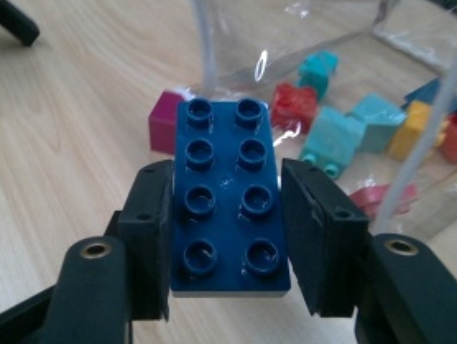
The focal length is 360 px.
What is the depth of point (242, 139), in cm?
11.6
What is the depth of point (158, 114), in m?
0.238
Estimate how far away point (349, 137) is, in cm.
23.1
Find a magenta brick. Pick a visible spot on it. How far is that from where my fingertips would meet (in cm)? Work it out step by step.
Where the fingertips would meet: at (226, 184), depth ≈ 11.2 cm
Magenta brick: at (165, 120), depth ≈ 23.4 cm
Forward = object depth - fingertip depth = 23.4 - 11.2 = 12.2 cm
Right of the fingertips ≈ -3.0 cm
Down from the fingertips ≈ -3.4 cm
Straight-line distance = √(forward² + right² + down²) = √(12.2² + (-3.0)² + (-3.4)²) = 13.0 cm
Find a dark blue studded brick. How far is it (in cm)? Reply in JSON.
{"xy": [227, 191], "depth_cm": 9.9}
